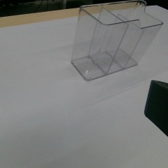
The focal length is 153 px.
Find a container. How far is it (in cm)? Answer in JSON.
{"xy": [114, 42], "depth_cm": 21.5}
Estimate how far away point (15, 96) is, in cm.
22.5
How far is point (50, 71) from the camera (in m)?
0.269
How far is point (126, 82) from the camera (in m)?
0.267
